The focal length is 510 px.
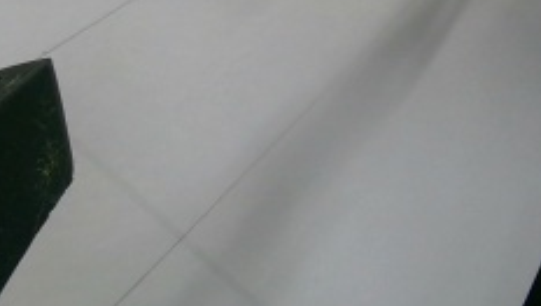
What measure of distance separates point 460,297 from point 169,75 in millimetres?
140

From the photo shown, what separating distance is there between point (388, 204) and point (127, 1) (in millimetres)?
142

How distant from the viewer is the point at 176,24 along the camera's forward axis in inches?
8.69

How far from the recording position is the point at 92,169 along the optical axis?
18.2 centimetres

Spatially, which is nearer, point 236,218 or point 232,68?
point 236,218

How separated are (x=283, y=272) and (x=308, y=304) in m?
0.014

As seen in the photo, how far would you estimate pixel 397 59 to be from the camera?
232 mm

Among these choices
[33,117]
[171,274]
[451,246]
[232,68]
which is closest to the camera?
[33,117]

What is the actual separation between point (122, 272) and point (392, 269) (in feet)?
0.304

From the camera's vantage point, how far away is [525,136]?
22.2 cm

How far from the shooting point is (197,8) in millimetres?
228

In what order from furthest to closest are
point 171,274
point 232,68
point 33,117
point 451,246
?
1. point 232,68
2. point 451,246
3. point 171,274
4. point 33,117

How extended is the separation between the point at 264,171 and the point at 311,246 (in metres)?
0.033

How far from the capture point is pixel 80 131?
18.9cm

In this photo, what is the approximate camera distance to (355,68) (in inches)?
8.85

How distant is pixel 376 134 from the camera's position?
21.0cm

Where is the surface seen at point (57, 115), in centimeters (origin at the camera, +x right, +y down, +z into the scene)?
(-3.5, -0.6, 8.4)

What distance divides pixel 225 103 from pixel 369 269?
0.085 m

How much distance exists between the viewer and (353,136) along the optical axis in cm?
20.7

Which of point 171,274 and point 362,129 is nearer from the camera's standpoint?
point 171,274

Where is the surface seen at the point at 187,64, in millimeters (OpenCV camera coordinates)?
(-34, -37, 212)

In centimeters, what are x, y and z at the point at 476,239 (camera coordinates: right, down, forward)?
(7.9, 3.3, 19.4)

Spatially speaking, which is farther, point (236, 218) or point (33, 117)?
point (236, 218)
